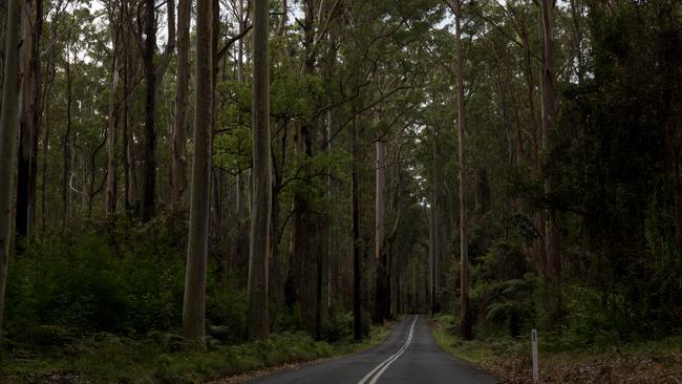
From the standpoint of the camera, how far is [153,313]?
585 inches

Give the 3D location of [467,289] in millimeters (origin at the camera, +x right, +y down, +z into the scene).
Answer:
(6014, 4617, 29516)

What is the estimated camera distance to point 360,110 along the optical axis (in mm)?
29609

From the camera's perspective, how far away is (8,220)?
9.36 metres

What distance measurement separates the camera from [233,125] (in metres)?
24.2

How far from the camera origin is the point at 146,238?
18.0 meters

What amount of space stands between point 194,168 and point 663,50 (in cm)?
1115

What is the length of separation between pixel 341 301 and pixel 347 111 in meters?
23.9

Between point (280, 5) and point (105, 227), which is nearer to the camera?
point (105, 227)

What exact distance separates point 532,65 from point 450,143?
1094cm

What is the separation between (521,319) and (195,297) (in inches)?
699

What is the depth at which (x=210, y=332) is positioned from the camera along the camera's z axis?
17.0 metres

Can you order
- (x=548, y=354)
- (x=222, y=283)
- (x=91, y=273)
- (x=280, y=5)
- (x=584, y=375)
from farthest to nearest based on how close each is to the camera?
(x=280, y=5) > (x=222, y=283) > (x=548, y=354) > (x=91, y=273) > (x=584, y=375)

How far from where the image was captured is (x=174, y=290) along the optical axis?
625 inches

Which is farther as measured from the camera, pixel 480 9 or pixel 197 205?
pixel 480 9

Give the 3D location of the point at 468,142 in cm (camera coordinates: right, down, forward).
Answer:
(964, -377, 4694)

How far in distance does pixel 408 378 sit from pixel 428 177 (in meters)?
45.0

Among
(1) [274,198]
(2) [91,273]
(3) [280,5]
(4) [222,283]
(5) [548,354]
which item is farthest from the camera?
(3) [280,5]

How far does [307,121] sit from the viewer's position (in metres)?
25.0

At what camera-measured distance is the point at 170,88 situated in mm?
39375

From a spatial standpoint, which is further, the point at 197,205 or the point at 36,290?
the point at 197,205

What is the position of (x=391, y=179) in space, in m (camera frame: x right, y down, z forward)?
(4.67, -1.11, 56.91)

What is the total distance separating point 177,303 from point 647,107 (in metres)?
12.6
